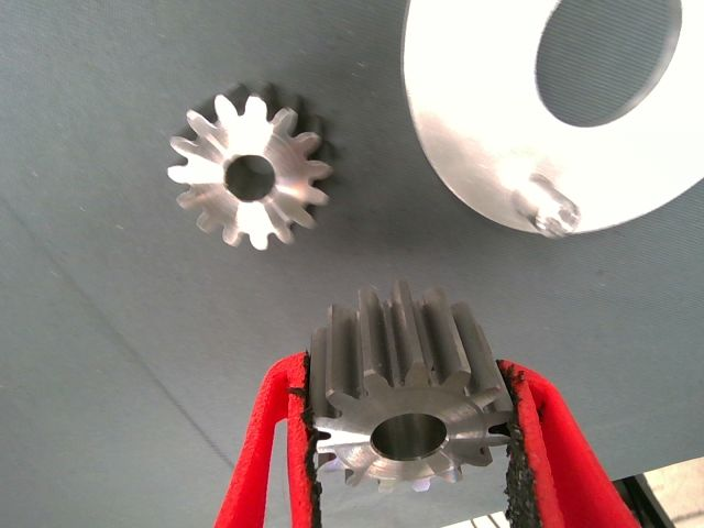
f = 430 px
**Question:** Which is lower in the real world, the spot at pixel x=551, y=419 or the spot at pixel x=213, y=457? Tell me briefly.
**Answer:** The spot at pixel x=213, y=457 is lower.

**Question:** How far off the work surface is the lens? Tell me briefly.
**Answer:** It's 16 cm up.

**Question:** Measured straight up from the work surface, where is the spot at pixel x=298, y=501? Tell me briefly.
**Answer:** It's 12 cm up.

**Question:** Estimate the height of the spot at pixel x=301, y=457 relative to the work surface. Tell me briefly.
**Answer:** It's 12 cm up.

